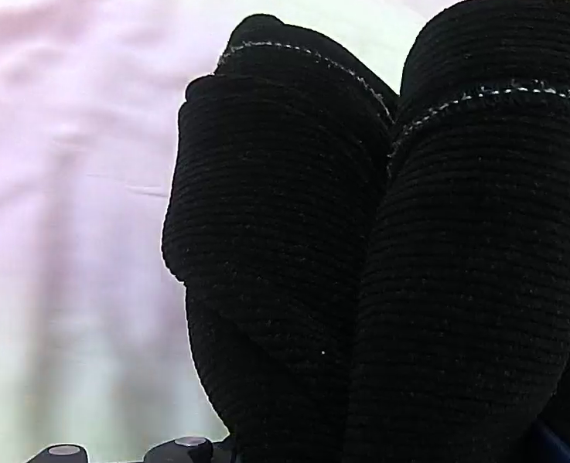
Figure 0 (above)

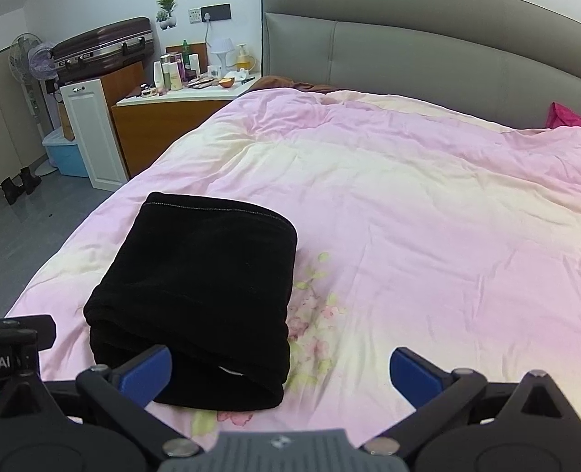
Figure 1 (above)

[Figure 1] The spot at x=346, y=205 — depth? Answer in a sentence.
The spot at x=346, y=205 sits 62.6 centimetres from the camera.
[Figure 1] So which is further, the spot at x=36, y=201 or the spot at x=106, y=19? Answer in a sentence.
Comparing the spot at x=106, y=19 and the spot at x=36, y=201, the more distant object is the spot at x=36, y=201.
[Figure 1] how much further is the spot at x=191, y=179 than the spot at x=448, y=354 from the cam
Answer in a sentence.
Compared with the spot at x=448, y=354, the spot at x=191, y=179 is farther from the lens by 31.4 centimetres.
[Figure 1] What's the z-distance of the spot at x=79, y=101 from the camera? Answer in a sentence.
The distance from the camera to the spot at x=79, y=101 is 160.8 centimetres.
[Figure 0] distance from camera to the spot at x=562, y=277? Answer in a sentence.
The distance between the lens and the spot at x=562, y=277 is 9.0 centimetres.
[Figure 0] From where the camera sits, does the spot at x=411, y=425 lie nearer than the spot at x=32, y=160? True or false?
True
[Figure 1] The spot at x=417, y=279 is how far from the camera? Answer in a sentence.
The spot at x=417, y=279 sits 49.4 centimetres from the camera.
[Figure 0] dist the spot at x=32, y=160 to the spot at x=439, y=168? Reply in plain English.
Straight-line distance, the spot at x=32, y=160 to the spot at x=439, y=168: 29.0 centimetres.
